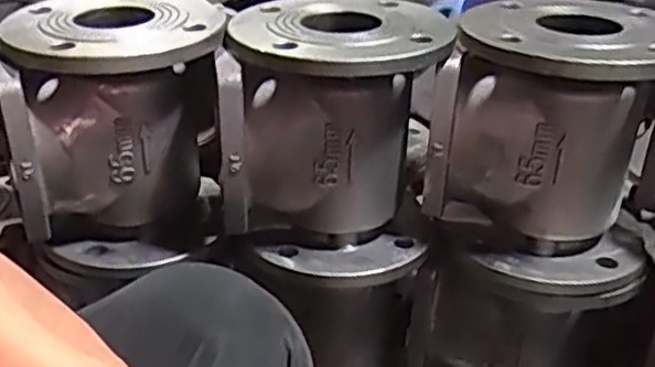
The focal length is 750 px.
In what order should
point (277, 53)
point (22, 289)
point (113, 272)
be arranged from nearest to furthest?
point (22, 289)
point (277, 53)
point (113, 272)

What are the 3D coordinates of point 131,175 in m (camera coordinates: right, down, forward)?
(-0.165, -0.007, 0.618)

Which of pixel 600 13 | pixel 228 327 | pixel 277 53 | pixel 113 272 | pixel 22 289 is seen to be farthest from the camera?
pixel 600 13

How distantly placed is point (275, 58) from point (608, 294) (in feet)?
1.161

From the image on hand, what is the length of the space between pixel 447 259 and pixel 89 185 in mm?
333

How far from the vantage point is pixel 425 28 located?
2.100ft

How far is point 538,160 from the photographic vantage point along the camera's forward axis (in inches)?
25.33

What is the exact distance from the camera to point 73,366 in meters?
0.354

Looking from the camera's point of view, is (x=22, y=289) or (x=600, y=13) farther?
(x=600, y=13)

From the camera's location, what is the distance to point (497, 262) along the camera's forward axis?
66.1cm

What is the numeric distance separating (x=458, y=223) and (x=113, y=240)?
1.068ft

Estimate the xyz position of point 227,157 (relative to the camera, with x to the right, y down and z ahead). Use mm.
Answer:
(-80, -21, 592)

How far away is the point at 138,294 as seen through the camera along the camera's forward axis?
0.448m

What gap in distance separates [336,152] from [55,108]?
227mm

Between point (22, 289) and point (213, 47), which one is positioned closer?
point (22, 289)

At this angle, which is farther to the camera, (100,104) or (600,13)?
(600,13)

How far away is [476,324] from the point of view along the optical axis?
2.476ft

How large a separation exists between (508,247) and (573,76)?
0.568ft

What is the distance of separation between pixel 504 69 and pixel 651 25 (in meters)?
0.176

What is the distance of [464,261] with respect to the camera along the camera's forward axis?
68.5cm

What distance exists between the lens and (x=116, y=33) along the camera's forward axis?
1.903 ft

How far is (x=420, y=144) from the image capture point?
3.033ft

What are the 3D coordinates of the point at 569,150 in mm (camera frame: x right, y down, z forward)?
(204, -28, 648)
